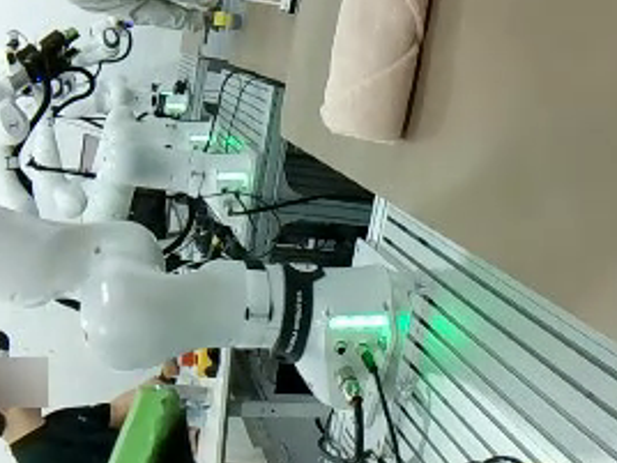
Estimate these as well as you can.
Prompt: Which has the lower depth value, the spot at (x=176, y=282) or the cream-peach towel seen at (x=390, y=12)?
Response: the cream-peach towel seen at (x=390, y=12)

Prompt: The spot at (x=272, y=243) and the spot at (x=443, y=388): which of them is farther from the lens?
Response: the spot at (x=272, y=243)

Prompt: The spot at (x=252, y=316) is how far from the camera in centimeters?
Response: 102 centimetres

Prompt: Find the depth of the spot at (x=295, y=307). (Unit: centimeters)
Response: 105 centimetres

Prompt: How far does the spot at (x=381, y=348) lie from the point of view of this shot in centimeters?
Response: 103 centimetres

